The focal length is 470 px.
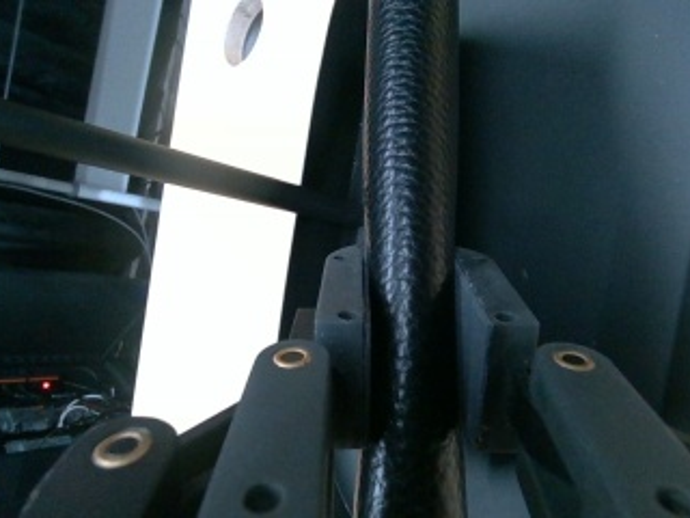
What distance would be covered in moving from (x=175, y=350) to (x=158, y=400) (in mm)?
46

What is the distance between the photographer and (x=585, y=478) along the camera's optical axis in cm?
5.1

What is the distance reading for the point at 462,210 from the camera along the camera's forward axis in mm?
190

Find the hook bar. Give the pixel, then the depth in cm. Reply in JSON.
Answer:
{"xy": [100, 145], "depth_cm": 14.1}

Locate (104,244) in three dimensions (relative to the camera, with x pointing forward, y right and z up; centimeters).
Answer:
(157.9, -79.9, 4.7)

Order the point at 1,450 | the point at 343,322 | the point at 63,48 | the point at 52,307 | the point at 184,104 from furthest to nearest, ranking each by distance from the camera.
the point at 1,450 > the point at 52,307 > the point at 63,48 > the point at 184,104 > the point at 343,322

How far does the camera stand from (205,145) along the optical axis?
0.34 metres

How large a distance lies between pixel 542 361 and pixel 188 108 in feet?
1.18

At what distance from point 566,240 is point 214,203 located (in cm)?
23.7

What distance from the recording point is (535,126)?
171 millimetres

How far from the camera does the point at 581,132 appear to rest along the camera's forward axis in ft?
0.52

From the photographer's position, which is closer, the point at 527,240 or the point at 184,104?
the point at 527,240

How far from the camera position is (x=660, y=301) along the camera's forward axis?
13.8cm

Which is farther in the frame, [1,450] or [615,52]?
[1,450]

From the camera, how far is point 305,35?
27.2 centimetres

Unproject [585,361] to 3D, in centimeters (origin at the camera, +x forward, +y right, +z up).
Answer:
(7.0, 3.7, -1.6)

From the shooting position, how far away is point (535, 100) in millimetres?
172

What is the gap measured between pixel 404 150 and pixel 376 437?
0.188 feet
